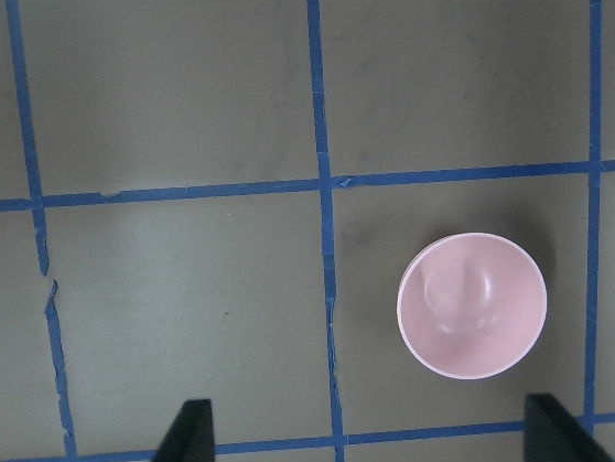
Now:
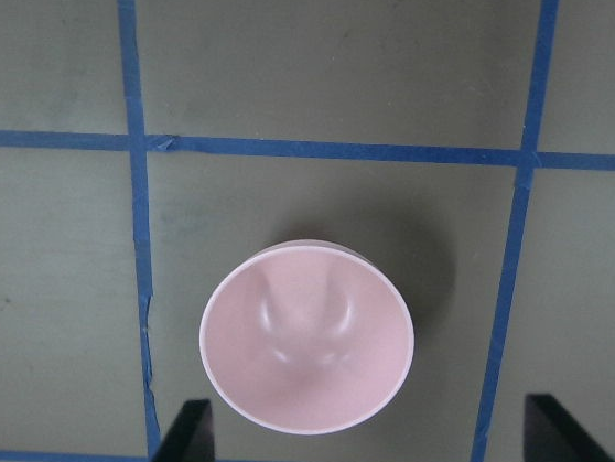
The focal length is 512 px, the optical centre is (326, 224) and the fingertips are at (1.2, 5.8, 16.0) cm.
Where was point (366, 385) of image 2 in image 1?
[511, 340]
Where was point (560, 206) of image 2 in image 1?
out of view
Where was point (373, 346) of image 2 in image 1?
[510, 311]
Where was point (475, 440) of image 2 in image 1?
[585, 390]
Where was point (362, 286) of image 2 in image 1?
[499, 263]
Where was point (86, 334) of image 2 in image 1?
[286, 334]
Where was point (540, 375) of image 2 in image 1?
out of view
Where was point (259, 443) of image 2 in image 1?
[422, 411]
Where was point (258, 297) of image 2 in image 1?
[422, 284]
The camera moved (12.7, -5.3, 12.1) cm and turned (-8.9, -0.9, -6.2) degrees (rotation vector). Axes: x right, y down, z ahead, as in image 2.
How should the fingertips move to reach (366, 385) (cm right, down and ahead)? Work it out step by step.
Same point in image 1: (511, 340)
Lens distortion: small
With the camera's turn undone = (511, 340) rotated by (8.9, 0.9, 6.2) degrees = (506, 278)
Shift in x = 506 - 366 = 140 px
Pixels from centre = 506 - 326 = 180 px
Depth = (focal length * move right - pixels from centre * move ahead) / shift = (512 * 12.7 - 180 * 12.1) / 140 = (6502.4 - 2178) / 140 = 4324.4 / 140 = 30.9 cm
Right of the camera = (x - centre x) * depth / focal length = (366 - 326) * 30.9 / 512 = 2.4 cm
Down from the camera = (y - centre y) * depth / focal length = (385 - 224) * 30.9 / 512 = 9.7 cm
From the fingertips = (right, down, depth) - fingertips = (2.4, 9.7, 30.9) - (1.2, 5.8, 16.0) = (1.2, 3.9, 14.9) cm
Between the fingers? no
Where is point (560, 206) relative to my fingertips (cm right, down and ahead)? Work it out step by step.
Same point in image 1: out of view, so can't triangulate
Depth ~ 32.2 cm
Right of the camera = (x - centre x) * depth / focal length = (560 - 326) * 32.2 / 512 = 14.7 cm
Down from the camera = (y - centre y) * depth / focal length = (206 - 224) * 32.2 / 512 = -1.1 cm
From the fingertips = (right, down, depth) - fingertips = (14.7, -1.1, 32.2) - (1.2, 5.8, 16.0) = (13.5, -6.9, 16.2) cm
Between the fingers? no
